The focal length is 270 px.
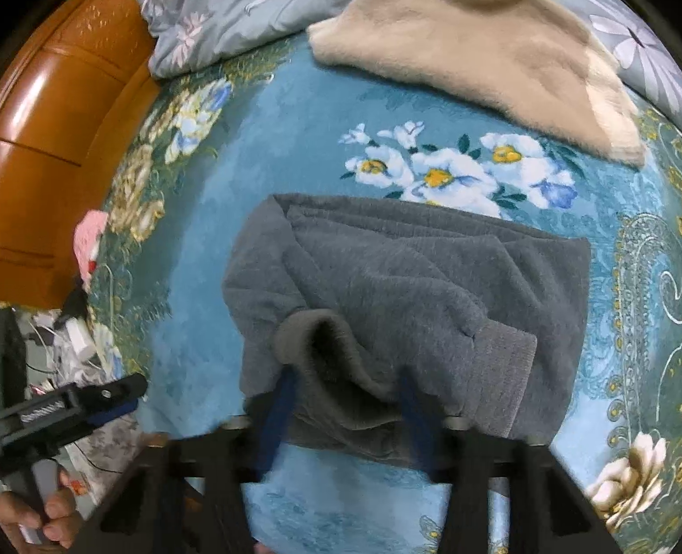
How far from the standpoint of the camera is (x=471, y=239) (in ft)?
0.624

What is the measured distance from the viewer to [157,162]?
43.8cm

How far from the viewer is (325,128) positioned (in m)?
0.276

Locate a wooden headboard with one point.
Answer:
(50, 142)

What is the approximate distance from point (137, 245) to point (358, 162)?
44.1cm

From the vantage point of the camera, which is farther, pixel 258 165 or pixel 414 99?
pixel 258 165

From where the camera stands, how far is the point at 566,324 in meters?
0.146

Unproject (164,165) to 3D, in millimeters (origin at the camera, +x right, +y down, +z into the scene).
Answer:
(-345, -226, 423)

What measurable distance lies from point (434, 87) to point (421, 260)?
0.692ft

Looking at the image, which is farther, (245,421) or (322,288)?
(322,288)

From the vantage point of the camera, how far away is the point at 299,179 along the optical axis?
0.279 meters

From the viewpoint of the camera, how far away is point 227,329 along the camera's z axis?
0.292 metres

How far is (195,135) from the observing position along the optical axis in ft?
1.289

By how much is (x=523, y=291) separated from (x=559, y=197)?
0.113 m

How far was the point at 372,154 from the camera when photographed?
0.824 feet

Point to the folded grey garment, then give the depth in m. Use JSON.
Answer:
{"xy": [409, 289], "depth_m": 0.173}

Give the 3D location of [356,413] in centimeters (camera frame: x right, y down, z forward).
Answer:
(0.9, 7.7, 14.0)

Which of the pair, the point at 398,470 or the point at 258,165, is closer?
the point at 398,470

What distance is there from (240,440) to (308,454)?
8.24 inches

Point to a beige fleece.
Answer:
(493, 63)
